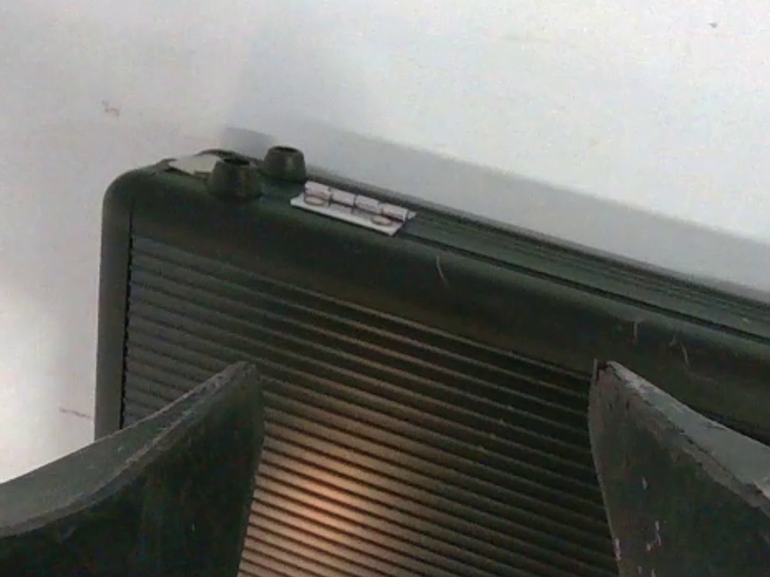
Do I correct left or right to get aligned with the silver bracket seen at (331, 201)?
Going by the photo, left.
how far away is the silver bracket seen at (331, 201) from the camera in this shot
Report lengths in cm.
21.0 cm or so.
